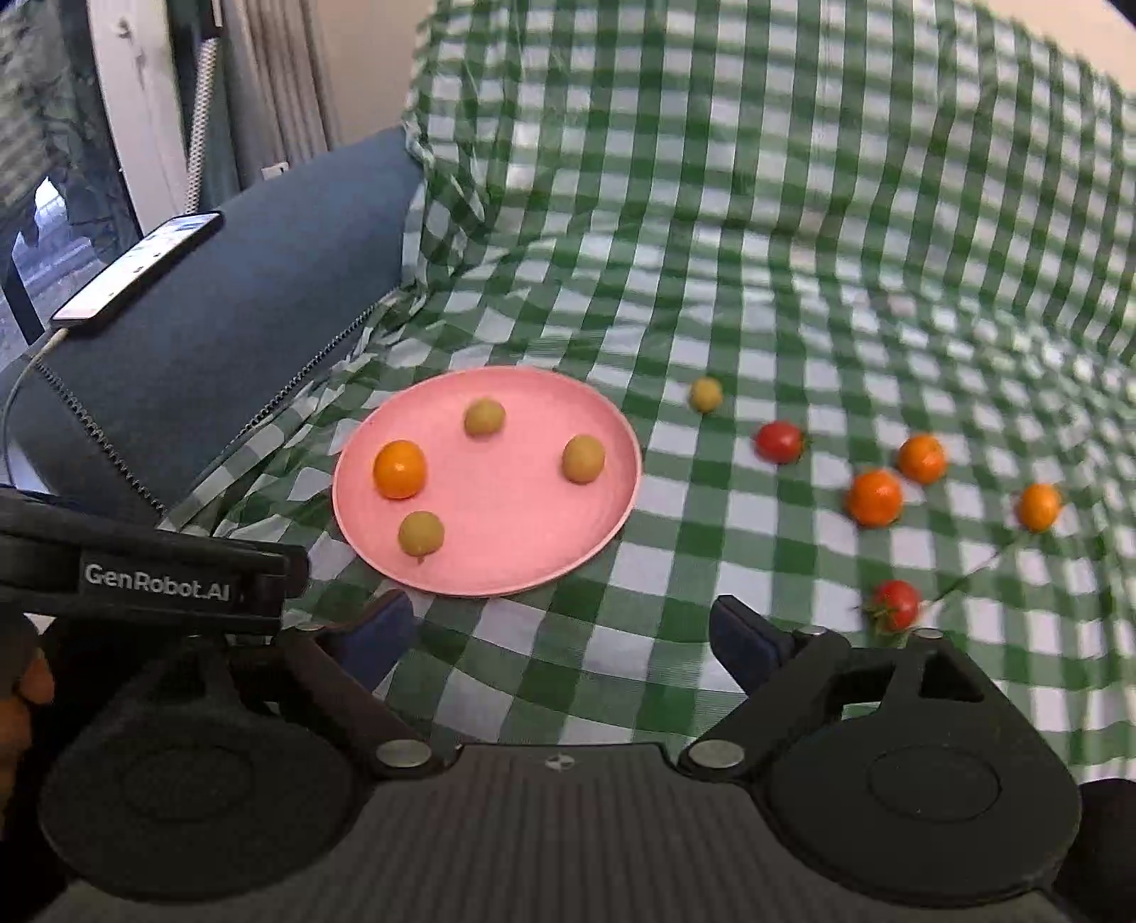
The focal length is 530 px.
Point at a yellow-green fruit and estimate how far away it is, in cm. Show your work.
Position in the image: (581, 459)
Endpoints: (583, 434), (583, 483)
Apparent size = 483 − 434 = 49 px
Real size ≈ 3.2 cm
Depth = focal length × real size / apparent size = 530 × 3.2 / 49 = 34.6 cm
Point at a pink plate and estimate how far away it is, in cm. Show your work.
Position in the image: (518, 524)
Endpoints: (333, 506), (640, 458)
Apparent size = √((640 − 333)² + (506 − 458)²) = 311 px
Real size ≈ 20.0 cm
Depth = focal length × real size / apparent size = 530 × 20.0 / 311 = 34.1 cm
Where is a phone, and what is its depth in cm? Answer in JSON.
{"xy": [140, 267], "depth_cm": 28.0}
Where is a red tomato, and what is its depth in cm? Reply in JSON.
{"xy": [779, 440], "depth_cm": 36.2}
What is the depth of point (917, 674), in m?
0.068
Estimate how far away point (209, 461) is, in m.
0.320
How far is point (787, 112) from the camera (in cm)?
48.3
